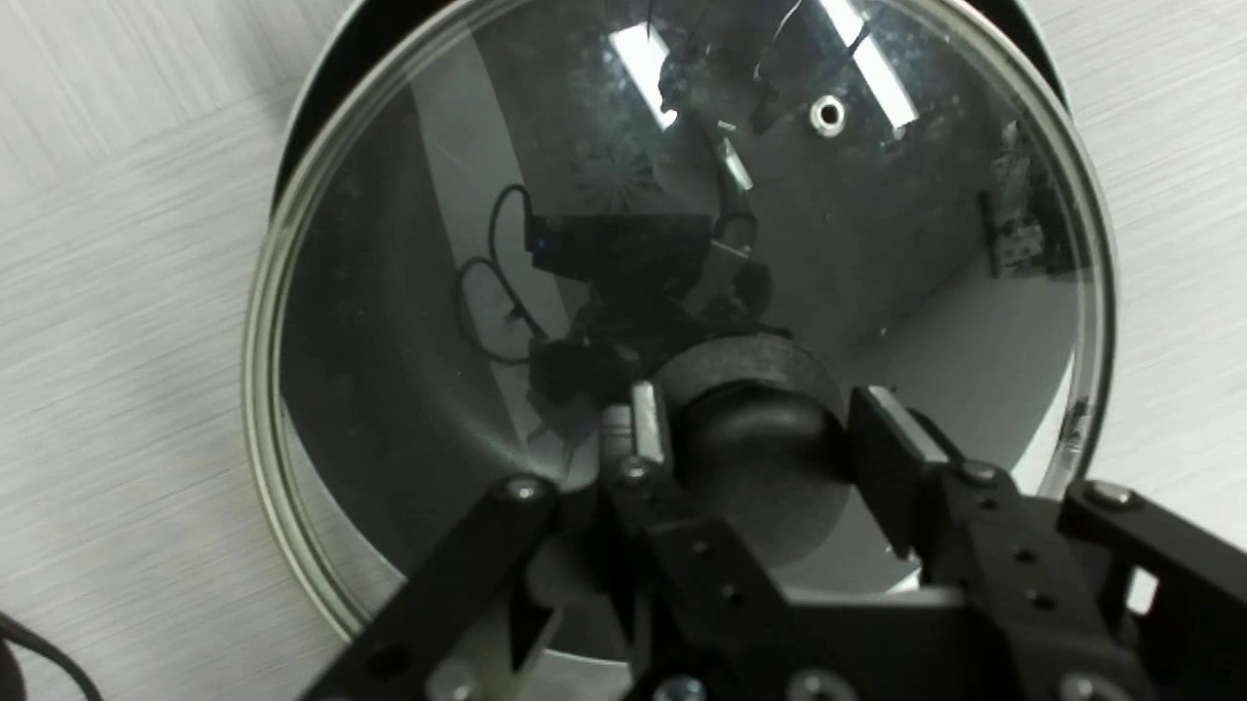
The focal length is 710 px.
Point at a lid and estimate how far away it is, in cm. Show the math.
Position in the image: (612, 181)
Edge pixels: (247, 348), (1094, 182)
Span in the image = √((1094 − 247)² + (348 − 182)²) = 863 px
True span ≈ 24.5 cm
Depth = focal length × true span / span in the image = 710 × 24.5 / 863 = 20.2 cm
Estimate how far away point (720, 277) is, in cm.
21.0
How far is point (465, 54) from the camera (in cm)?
19.1
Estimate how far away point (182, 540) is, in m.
0.318
